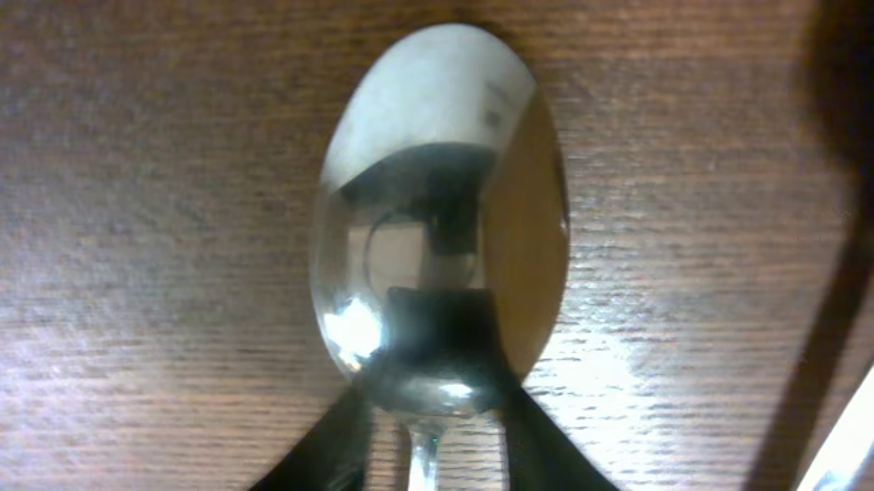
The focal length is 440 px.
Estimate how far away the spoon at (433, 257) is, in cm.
7.4
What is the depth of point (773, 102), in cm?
7.0
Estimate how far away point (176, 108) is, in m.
0.072
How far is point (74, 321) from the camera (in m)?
0.089
